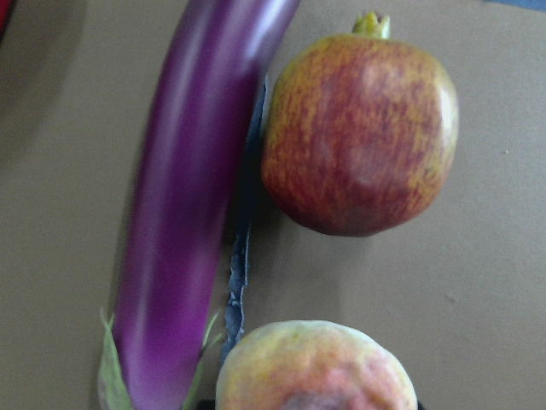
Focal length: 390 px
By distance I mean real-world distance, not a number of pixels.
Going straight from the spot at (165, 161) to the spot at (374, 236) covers 11cm.
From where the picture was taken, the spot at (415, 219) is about 20cm away.
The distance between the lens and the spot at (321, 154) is 13cm.
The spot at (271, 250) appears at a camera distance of 19cm.
